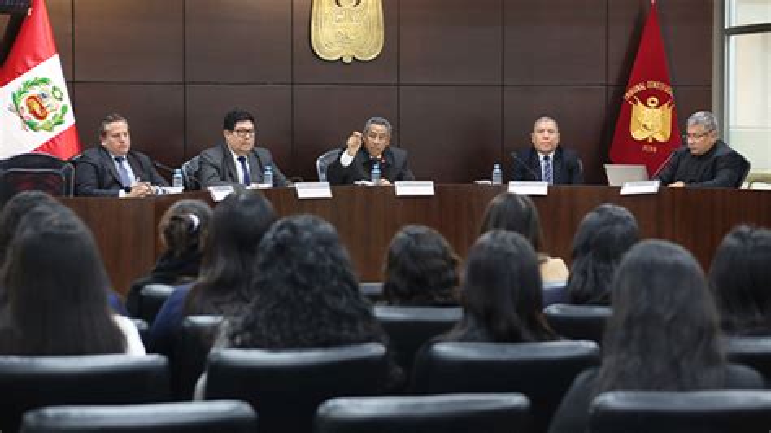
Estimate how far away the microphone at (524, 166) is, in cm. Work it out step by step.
Opposite edges: (527, 149), (527, 180)
True size parallel to the image plane ~ 23.1 cm
Apparent size = 180 - 149 = 31 px
Focal length ~ 1930 px
Distance from the camera = focal length * true size / apparent size = 1930 * 23.1 / 31 = 1438.2 cm
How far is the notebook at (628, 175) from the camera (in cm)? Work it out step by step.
Opposite edges: (605, 175), (648, 175)
True size parallel to the image plane ~ 33.9 cm
Apparent size = 648 - 605 = 43 px
Distance from the camera = focal length * true size / apparent size = 1930 * 33.9 / 43 = 1521.6 cm
